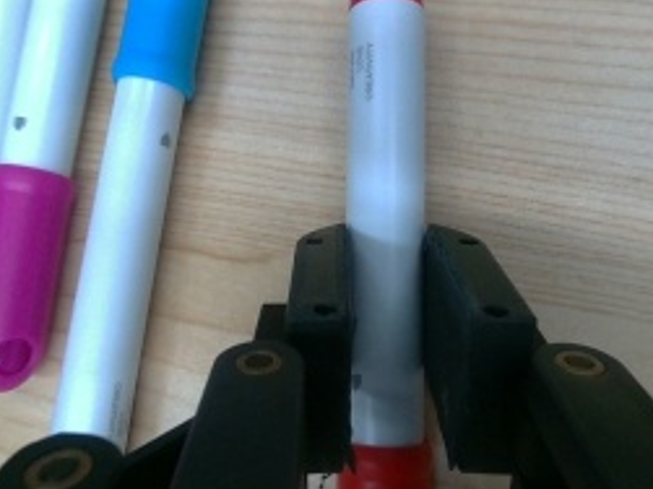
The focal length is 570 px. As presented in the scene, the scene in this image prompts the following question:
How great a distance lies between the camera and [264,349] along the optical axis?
7.2 centimetres

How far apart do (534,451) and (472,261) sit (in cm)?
2.7

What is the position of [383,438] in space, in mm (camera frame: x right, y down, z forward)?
(9, 31, 89)

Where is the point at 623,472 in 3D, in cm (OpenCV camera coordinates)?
(2.8, 2.1, 5.2)

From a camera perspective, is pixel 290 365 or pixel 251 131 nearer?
pixel 290 365

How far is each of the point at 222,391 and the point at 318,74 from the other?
0.277 feet

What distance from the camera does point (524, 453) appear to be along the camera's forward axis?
2.91 inches

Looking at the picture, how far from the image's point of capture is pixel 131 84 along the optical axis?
119mm

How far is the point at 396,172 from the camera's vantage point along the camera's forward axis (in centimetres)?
9.3

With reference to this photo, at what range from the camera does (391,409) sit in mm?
89

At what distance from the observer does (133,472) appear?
0.206ft

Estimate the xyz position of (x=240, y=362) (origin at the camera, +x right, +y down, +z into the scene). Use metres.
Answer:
(-0.011, 0.015, 0.071)

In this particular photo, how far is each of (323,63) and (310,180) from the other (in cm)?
2.7

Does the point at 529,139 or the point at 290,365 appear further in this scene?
the point at 529,139

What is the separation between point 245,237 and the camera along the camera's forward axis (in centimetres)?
12.5

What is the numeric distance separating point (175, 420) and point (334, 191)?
6.1 cm

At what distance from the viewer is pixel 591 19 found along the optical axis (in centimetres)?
11.9

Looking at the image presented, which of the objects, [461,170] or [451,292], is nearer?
[451,292]

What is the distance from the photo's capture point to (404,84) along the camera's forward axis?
9.4 cm

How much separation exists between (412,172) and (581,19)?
0.060 meters

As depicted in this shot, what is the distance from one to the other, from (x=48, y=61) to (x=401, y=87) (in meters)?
0.080
